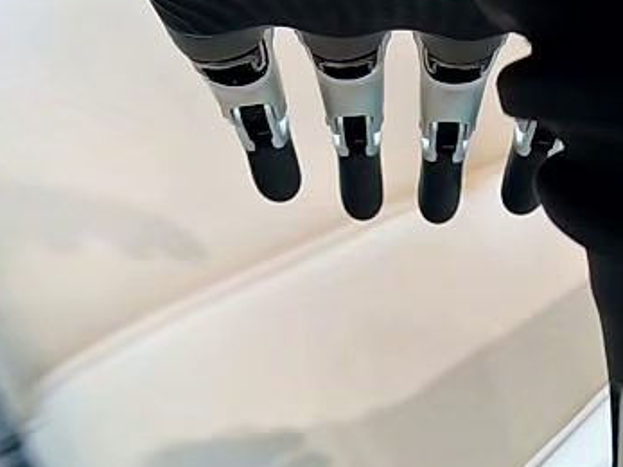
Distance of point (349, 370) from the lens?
The depth is 29.5 centimeters.
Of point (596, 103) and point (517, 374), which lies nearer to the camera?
Point (596, 103), by the look of it.
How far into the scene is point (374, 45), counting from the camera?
Depth: 13.8 centimeters.
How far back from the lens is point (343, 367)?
29.5 centimeters or so.
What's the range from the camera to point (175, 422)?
Roughly 26.8 centimeters from the viewpoint.
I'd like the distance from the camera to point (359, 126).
Approximately 16.9 centimeters.
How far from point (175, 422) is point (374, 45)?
It comes to 20.2 centimeters.
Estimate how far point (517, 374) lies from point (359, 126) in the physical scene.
Approximately 24.0 centimeters.
